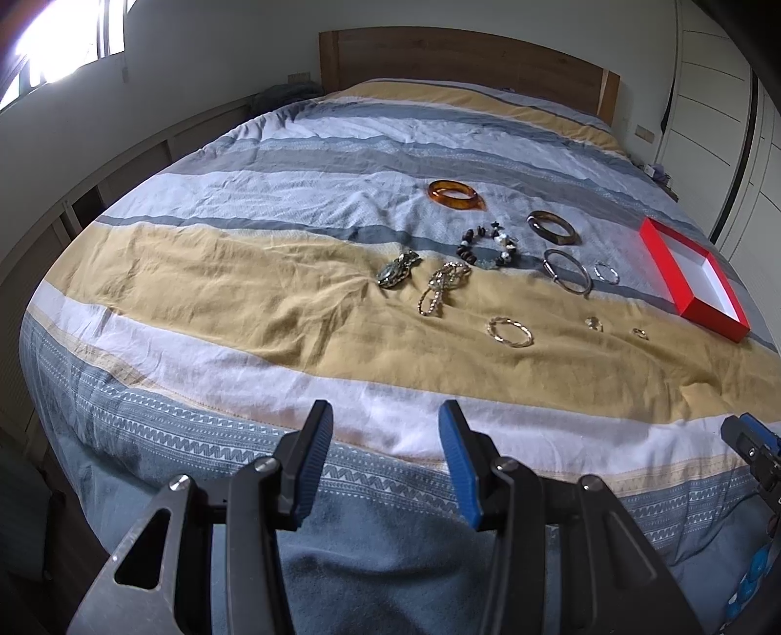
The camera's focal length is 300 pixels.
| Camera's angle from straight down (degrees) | 42 |
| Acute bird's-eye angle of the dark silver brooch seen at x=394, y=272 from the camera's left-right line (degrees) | 51 |
